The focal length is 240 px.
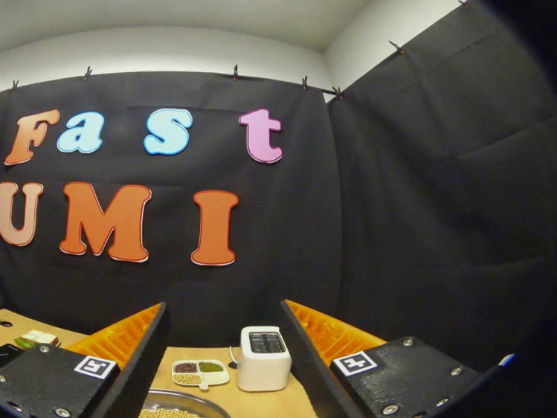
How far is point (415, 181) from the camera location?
2.206ft

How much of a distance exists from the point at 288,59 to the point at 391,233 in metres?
2.032

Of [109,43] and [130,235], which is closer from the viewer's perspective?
[130,235]

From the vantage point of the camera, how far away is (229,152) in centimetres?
82.9

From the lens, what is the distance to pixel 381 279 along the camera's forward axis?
2.454ft

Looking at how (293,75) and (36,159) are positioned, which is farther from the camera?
(293,75)

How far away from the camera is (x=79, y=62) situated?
3.462 ft

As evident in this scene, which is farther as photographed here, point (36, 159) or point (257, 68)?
point (257, 68)

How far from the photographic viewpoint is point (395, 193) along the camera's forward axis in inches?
29.01

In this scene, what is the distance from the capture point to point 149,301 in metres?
0.705

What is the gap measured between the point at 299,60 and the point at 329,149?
5.410 feet

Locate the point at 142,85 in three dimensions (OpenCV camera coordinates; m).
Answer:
(-0.533, -0.594, 0.743)

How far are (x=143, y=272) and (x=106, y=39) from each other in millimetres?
2220

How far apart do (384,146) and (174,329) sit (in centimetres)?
106.8

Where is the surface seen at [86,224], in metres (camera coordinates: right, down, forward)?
(-0.642, 0.071, 0.615)

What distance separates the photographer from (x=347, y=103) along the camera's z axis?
3.061 ft

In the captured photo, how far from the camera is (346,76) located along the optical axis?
5.694ft

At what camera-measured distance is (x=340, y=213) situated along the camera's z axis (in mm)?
952

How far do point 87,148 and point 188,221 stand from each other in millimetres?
512

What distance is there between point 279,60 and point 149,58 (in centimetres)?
115.4

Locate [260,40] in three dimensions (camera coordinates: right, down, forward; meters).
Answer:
(-0.049, -1.834, 1.767)
